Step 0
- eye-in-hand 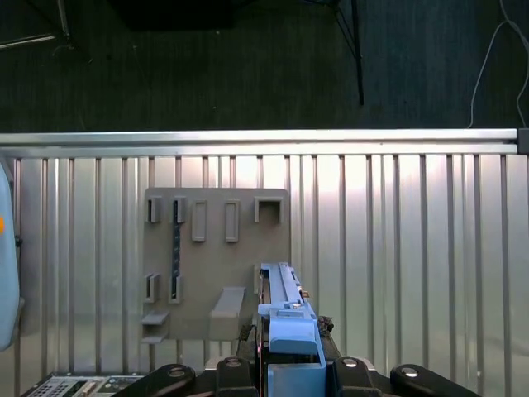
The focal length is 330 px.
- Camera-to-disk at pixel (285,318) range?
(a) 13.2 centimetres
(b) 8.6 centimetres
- a
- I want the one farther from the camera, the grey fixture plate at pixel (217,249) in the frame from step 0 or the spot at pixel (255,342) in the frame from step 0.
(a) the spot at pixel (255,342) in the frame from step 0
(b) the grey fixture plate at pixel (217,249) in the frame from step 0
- b
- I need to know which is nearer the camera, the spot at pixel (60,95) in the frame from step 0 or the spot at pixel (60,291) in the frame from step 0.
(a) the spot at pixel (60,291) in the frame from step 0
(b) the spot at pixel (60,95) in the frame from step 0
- a
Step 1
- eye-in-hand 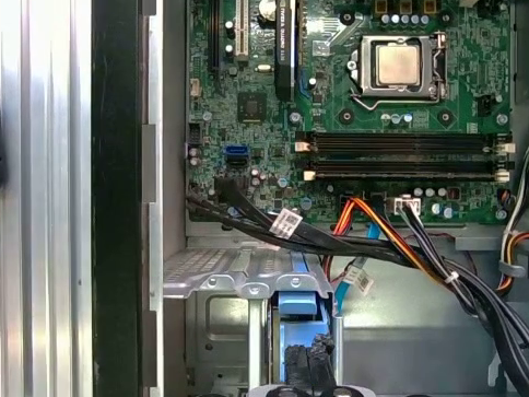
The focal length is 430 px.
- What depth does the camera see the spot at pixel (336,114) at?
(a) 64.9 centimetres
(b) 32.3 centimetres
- b
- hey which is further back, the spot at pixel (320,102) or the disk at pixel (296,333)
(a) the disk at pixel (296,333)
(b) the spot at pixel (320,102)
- b
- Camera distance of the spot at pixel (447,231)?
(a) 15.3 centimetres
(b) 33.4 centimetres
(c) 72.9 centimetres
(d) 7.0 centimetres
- b
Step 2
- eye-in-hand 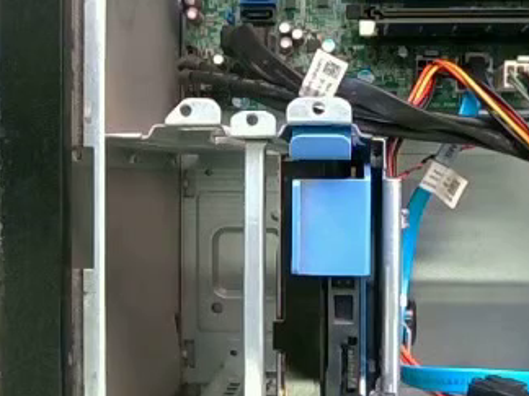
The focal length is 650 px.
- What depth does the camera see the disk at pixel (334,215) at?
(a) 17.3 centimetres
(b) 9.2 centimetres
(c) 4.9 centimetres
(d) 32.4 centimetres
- a
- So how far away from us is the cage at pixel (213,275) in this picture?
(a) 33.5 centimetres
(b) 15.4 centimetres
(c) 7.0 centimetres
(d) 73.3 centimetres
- a
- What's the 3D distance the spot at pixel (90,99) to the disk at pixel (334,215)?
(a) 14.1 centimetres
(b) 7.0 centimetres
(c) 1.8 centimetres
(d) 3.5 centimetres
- b
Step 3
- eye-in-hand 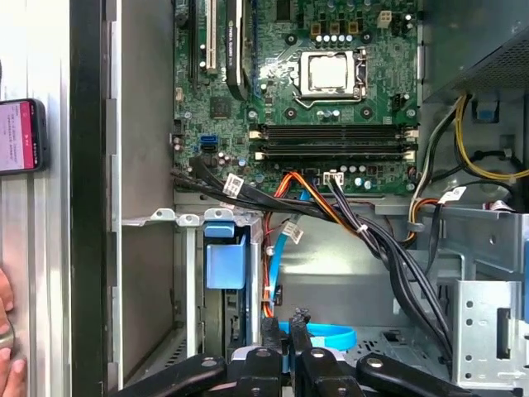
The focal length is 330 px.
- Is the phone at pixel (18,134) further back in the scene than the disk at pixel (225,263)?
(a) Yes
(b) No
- a
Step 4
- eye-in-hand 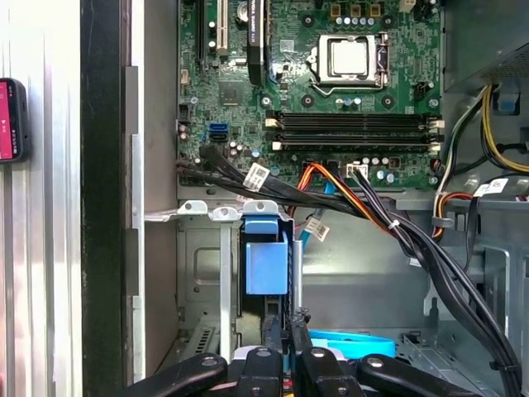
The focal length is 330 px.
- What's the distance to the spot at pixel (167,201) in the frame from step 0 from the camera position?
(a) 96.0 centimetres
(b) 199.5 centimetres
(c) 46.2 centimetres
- c
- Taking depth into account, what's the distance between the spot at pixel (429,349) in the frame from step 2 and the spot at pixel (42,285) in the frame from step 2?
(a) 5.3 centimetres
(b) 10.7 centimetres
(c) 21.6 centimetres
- c
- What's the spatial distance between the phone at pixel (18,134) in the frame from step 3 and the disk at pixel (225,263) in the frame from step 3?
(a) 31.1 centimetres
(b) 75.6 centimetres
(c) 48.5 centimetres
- a
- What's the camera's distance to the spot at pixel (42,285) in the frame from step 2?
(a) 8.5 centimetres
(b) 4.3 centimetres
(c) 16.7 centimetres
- c
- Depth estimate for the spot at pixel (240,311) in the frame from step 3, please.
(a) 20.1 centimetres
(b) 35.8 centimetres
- a
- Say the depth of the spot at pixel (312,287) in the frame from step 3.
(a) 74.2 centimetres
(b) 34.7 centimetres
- b
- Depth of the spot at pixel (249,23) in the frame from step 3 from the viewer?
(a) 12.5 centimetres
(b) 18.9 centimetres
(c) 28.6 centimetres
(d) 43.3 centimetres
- c
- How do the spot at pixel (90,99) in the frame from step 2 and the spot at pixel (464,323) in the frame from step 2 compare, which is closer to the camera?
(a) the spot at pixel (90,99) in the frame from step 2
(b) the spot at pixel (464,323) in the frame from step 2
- a
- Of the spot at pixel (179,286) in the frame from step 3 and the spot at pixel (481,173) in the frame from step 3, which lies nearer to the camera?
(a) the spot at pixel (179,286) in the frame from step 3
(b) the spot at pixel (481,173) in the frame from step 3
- b
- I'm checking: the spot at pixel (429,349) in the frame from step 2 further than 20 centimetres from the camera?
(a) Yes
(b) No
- a
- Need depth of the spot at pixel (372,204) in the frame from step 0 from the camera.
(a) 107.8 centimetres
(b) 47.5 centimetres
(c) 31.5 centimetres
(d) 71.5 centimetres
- b
